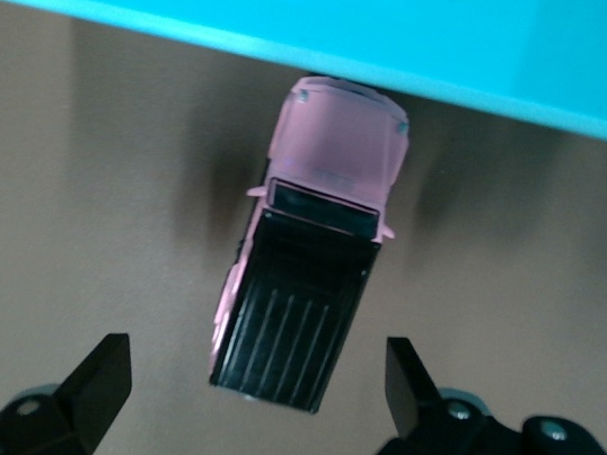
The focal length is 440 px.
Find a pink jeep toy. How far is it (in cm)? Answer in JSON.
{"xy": [316, 232], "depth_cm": 14.2}
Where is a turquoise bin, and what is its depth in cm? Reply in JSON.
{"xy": [515, 16], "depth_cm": 18.3}
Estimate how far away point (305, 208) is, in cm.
14.4
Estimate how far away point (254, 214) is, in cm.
17.1
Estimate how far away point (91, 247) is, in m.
0.203
